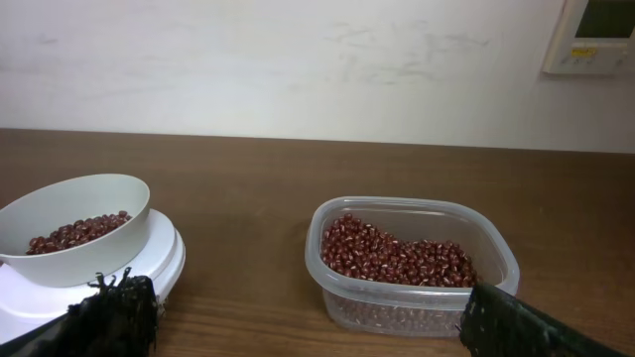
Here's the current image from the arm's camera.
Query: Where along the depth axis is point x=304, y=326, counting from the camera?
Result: approximately 277 mm
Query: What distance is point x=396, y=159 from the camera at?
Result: approximately 564 mm
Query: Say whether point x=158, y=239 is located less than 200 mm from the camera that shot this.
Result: no
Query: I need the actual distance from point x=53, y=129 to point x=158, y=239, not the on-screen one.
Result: approximately 553 mm
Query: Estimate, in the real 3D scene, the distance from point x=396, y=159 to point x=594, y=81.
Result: approximately 356 mm
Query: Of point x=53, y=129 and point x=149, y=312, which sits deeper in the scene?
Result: point x=53, y=129
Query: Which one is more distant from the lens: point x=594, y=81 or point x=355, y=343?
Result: point x=594, y=81
